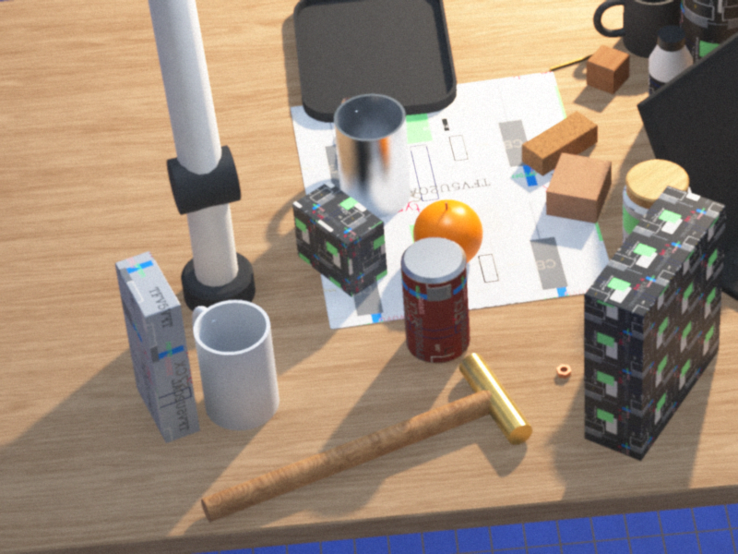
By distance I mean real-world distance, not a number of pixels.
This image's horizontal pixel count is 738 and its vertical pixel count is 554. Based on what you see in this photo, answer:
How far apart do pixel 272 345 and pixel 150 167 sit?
320mm

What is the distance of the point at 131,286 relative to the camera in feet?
8.245

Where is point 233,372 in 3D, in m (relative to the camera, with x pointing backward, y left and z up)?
(-2.555, 0.132, -0.094)

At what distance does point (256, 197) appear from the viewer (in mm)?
2862

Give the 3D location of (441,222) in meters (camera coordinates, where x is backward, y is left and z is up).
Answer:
(-2.716, -0.075, 0.056)

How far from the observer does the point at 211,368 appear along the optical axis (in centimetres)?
256.1

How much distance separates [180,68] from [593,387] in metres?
0.508

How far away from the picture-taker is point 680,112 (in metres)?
2.675

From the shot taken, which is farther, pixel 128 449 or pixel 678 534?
pixel 678 534

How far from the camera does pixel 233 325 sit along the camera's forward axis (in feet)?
8.568

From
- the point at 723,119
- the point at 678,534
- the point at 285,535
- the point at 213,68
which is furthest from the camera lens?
the point at 678,534

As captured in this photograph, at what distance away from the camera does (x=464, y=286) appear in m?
2.608

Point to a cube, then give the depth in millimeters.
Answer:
[607, 69], 2928 millimeters

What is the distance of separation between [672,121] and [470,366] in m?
0.328

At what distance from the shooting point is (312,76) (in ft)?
9.836

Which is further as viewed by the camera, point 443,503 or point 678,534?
point 678,534

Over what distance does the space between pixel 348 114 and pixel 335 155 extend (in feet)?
0.347

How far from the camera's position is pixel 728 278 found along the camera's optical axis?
271.0 cm
